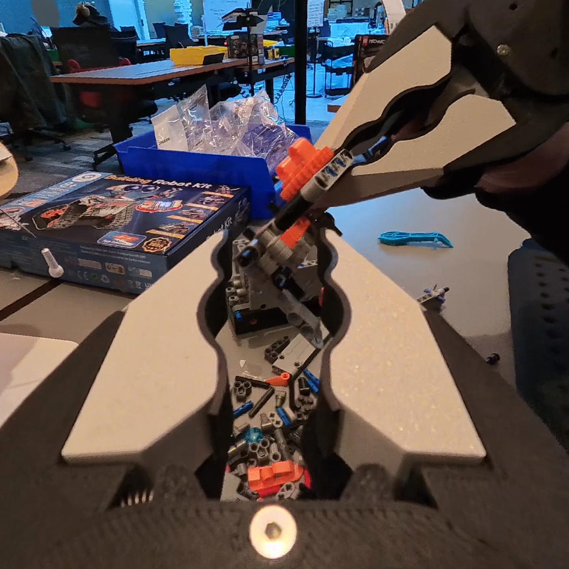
Prompt: what depth is the spot at 199,269 at
Report lengths in cm.
Response: ~10.8 centimetres.

Prompt: Estimate, in the real 3D scene, the distance from the spot at 168,453 to the spot at 164,430. Report lengths in cm.
Response: ~0.4 centimetres.

Prompt: Distance between the spot at 439,80 and the spot at 199,269 please
Report lengths in cm.
Response: ~15.5 centimetres.

Prompt: How far from the spot at 343,295 is the spot at 111,373? Report lengths in cm.
Response: ~5.8 centimetres.

Prompt: For the spot at 439,80 and the spot at 168,453, which is farther from the camera?
Response: The spot at 439,80.

Prompt: The spot at 352,328 or the spot at 164,430: which one is nearer the camera?
Response: The spot at 164,430.

Prompt: what is distance of the spot at 343,295 to the camera
Report lengths in cm.
Response: ~9.9 centimetres.

Prompt: Find the depth of the spot at 111,373. Report lengths in cm.
Response: ~7.6 centimetres.

